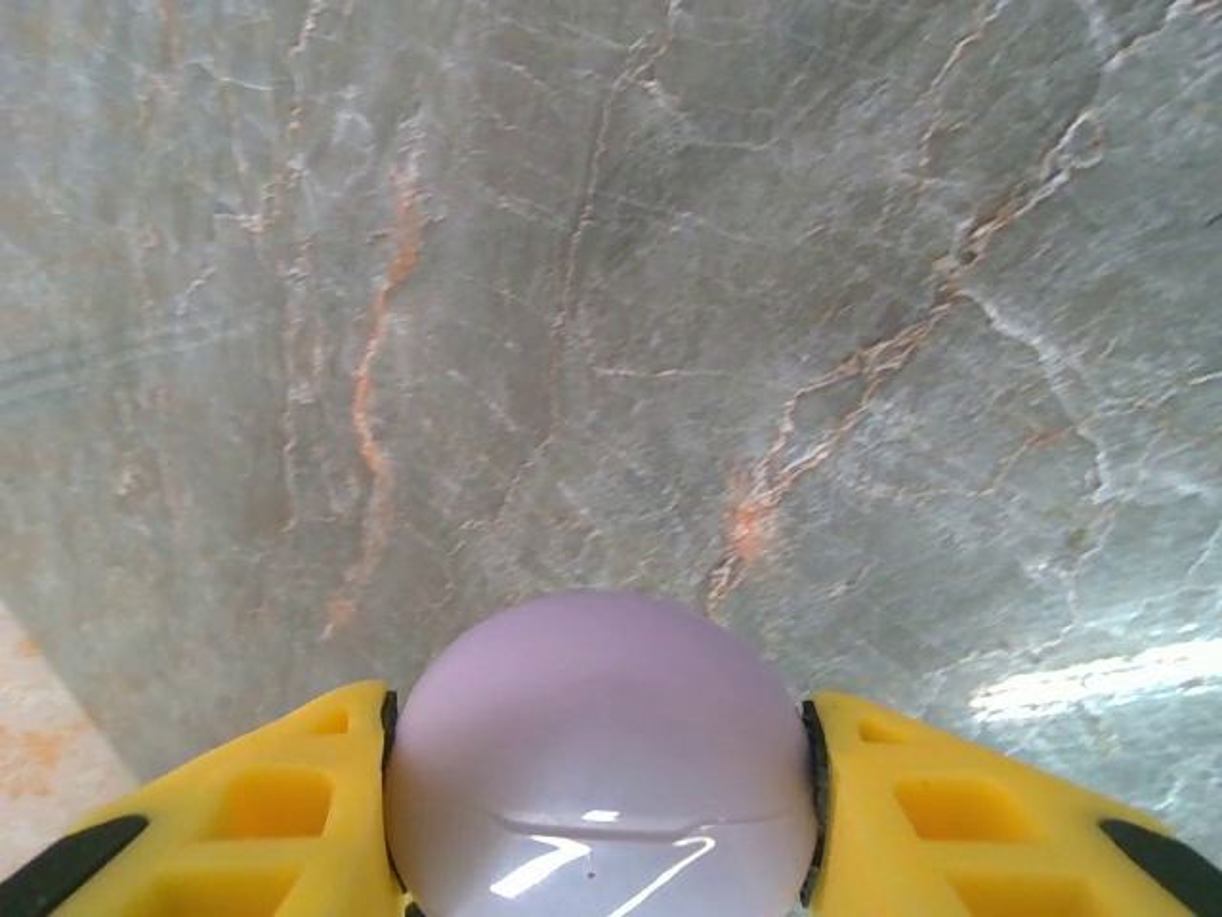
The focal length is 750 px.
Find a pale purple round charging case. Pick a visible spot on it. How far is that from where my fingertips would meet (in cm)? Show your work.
Where the fingertips would meet: at (621, 733), depth: about 9.3 cm
Pale purple round charging case: at (600, 759), depth: about 7.1 cm
Forward = object depth - fingertip depth = 7.1 - 9.3 = -2.2 cm
Right of the fingertips: about -0.2 cm
Down from the fingertips: about -0.6 cm
Total distance = sqrt(forward^2 + right^2 + down^2) = sqrt((-2.2)^2 + (-0.2)^2 + (-0.6)^2) = 2.3 cm
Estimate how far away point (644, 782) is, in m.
0.071
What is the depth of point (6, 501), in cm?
40.4
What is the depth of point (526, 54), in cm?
13.5
